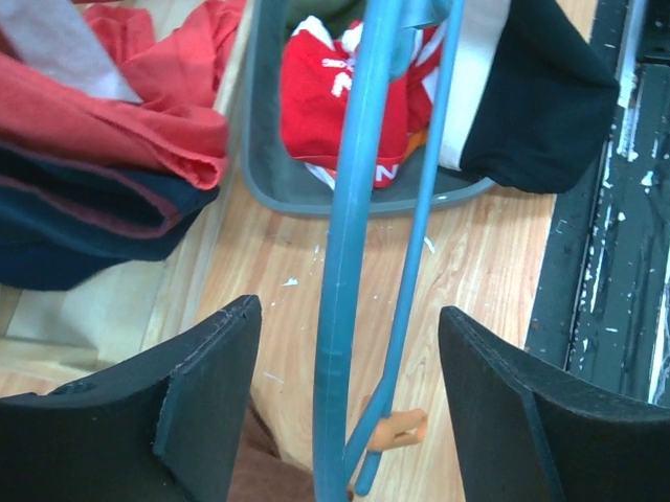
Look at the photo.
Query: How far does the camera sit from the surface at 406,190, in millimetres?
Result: 447 mm
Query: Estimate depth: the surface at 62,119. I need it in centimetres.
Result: 25.4 cm
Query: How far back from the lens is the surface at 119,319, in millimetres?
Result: 485 mm
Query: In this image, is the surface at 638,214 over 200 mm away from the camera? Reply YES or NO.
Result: YES
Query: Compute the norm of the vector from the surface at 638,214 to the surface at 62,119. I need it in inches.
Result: 17.7 in
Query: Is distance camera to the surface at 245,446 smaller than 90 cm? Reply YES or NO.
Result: YES
